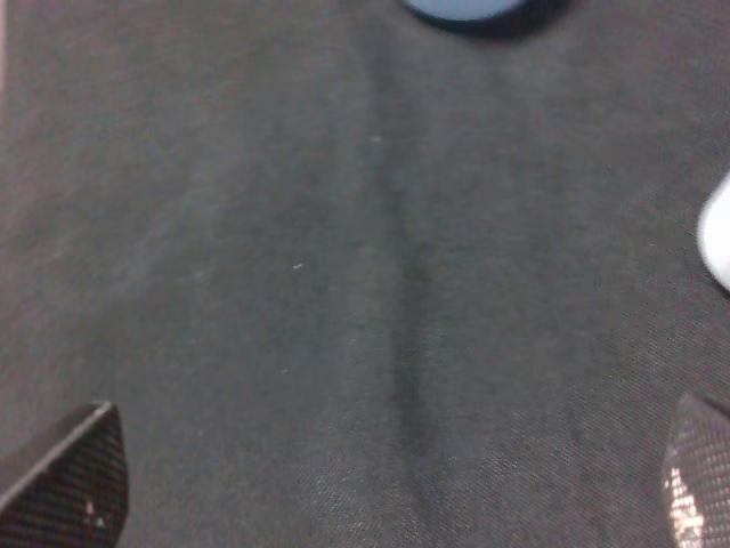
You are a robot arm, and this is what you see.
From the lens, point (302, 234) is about 0.38 metres away.
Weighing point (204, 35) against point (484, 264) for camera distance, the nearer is point (484, 264).
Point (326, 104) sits 0.41 metres from the camera.
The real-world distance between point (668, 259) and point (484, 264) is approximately 0.09 metres.
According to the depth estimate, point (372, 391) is 0.35 metres from the camera.
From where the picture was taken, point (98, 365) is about 0.37 metres away.
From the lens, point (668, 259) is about 0.36 metres away.
